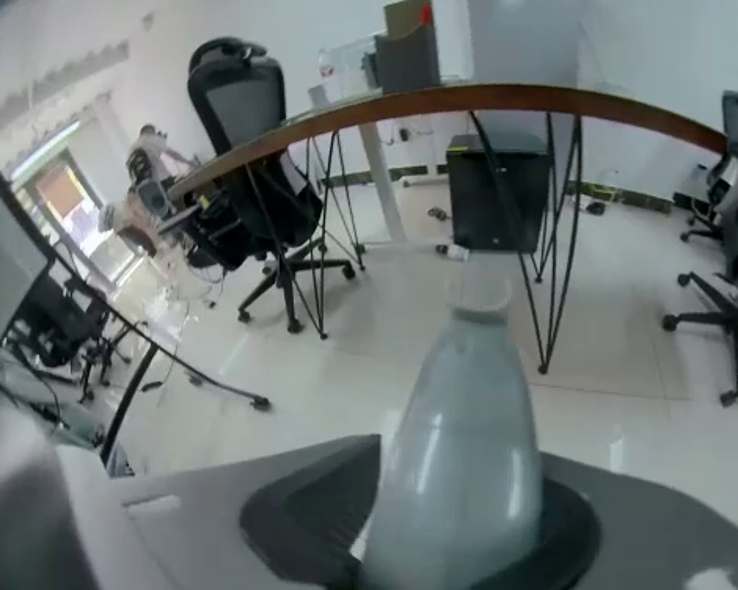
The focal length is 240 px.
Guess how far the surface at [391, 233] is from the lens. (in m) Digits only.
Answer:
1.260
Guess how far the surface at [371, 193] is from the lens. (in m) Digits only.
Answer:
2.031
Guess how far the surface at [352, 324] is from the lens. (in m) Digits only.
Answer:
1.033
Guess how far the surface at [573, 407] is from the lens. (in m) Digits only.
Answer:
0.508
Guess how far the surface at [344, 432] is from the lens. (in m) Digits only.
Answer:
0.716
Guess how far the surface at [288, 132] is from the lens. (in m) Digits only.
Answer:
0.310
